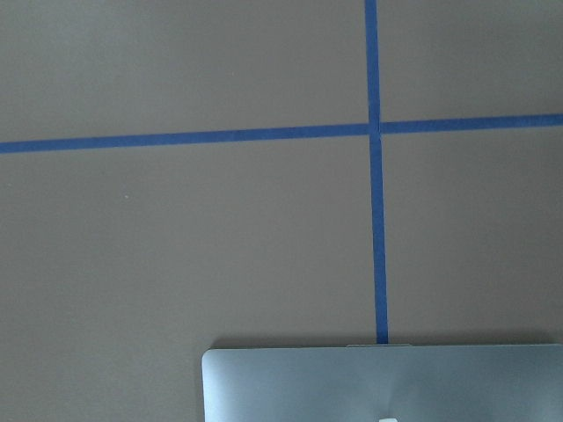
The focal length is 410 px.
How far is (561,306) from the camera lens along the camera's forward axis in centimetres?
35.1

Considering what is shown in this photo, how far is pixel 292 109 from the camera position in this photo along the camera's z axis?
0.373 meters

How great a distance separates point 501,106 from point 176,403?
1.320 feet

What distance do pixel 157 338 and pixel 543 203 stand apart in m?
0.369

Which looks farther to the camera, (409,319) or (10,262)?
(10,262)

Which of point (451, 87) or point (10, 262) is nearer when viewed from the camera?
point (451, 87)

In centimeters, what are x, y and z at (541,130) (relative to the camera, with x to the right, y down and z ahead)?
(22.4, -7.1, 35.0)

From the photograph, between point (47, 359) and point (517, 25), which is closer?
point (517, 25)

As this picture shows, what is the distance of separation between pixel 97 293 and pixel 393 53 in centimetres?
35.6

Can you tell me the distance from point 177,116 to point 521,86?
1.009ft

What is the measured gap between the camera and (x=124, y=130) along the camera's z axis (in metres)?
0.390

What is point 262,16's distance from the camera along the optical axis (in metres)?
0.374

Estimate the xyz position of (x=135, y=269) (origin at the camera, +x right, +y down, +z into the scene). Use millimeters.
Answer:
(-140, 54, 391)

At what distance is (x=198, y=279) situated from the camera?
385 millimetres

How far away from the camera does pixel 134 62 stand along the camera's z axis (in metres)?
0.389

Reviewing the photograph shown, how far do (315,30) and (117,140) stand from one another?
0.212 m

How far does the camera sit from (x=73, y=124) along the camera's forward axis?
0.395m

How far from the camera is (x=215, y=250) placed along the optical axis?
1.255 feet

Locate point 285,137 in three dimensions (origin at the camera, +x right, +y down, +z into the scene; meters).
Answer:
(0.004, -0.069, 0.374)

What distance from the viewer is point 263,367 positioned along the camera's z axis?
373mm

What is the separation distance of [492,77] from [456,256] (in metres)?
0.159
